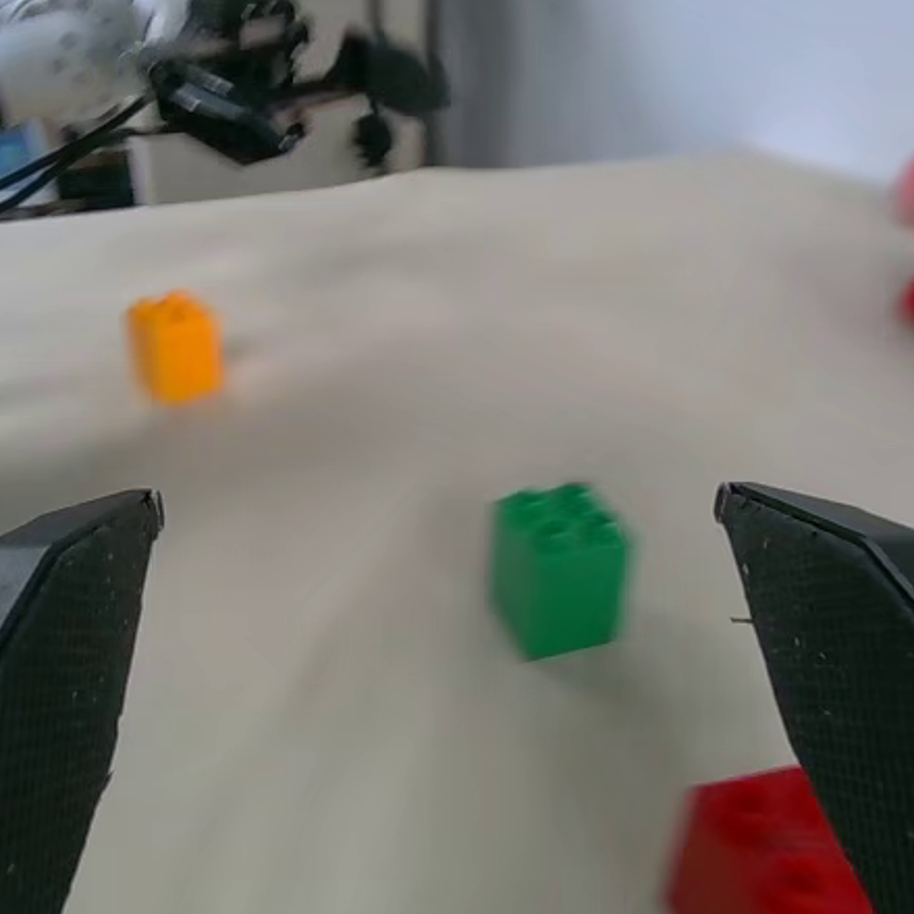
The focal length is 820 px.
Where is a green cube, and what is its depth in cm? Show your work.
Pixel: (561, 568)
Opposite edges: (559, 487), (559, 653)
Apparent size = 653 - 487 = 166 px
Real size: about 4.8 cm
Distance from the camera = focal length * real size / apparent size = 820 * 4.8 / 166 = 23.7 cm
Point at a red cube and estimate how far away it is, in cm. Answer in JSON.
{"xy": [782, 877], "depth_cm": 14.3}
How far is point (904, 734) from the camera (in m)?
0.068
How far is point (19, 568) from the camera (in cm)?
7.3
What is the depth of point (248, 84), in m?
0.384
